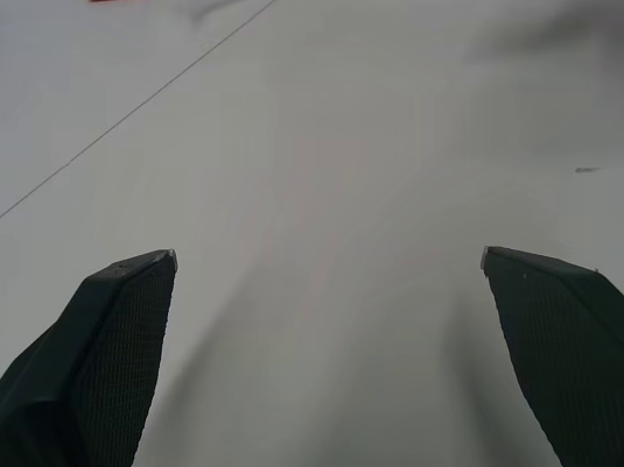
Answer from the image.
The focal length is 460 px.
depth of the point at (329, 183) (inches) ... 7.2
the point at (239, 302) camera range (inches) ... 5.9
closest between the point at (113, 464) and the point at (484, 36) ... point at (113, 464)
distance from camera to the point at (256, 310) (inches) ... 5.8
straight-line distance the point at (484, 36) to the point at (167, 292) (inches) ... 8.6
sensor-to-point at (367, 223) distance (inches) ... 6.5
